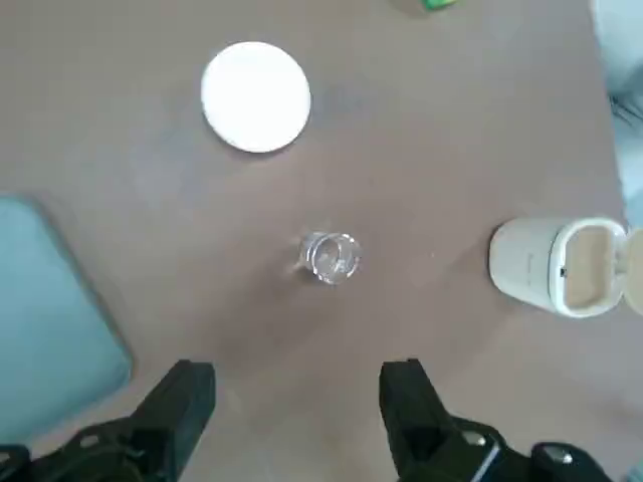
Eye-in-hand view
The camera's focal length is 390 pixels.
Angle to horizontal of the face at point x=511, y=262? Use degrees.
86
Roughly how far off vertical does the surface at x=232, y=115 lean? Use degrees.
69
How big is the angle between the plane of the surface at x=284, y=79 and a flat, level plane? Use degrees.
39
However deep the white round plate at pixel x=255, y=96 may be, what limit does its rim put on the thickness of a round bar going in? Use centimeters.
10.7
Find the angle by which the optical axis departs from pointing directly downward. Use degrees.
19
